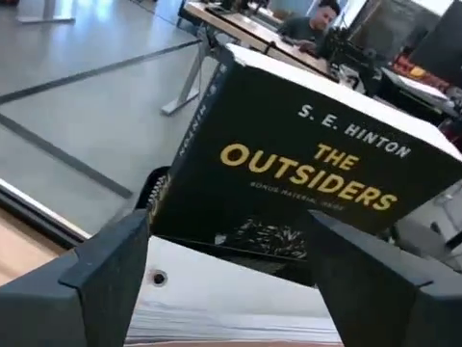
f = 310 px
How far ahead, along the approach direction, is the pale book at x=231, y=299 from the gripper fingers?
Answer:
I'd say 1.9 cm.
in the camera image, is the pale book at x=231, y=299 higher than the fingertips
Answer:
No.
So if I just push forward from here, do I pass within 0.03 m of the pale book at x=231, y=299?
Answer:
No
